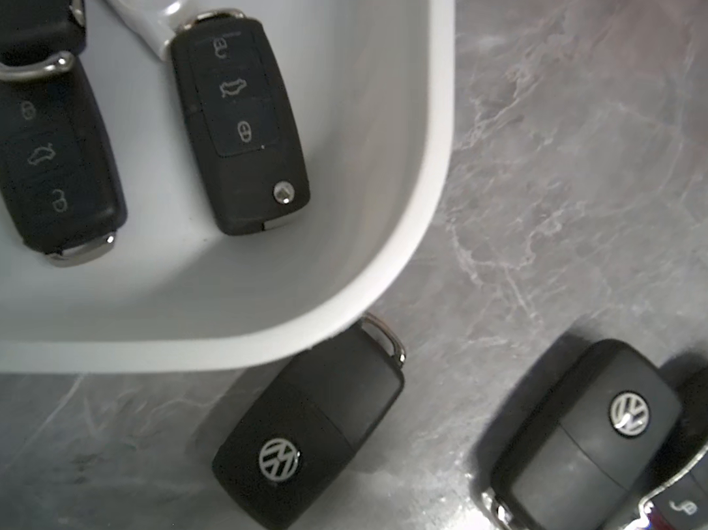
(1) What is the real-world size of the black key at its longest, in millimeters? Tell me briefly.
Solution: That's around 72 millimetres.
(2) Does the black key stretch wider than 20 millimetres?
Solution: yes
(3) Tell me which of the white box and the worktop is more distant from the lens. Tell me briefly.
Solution: Probably the worktop.
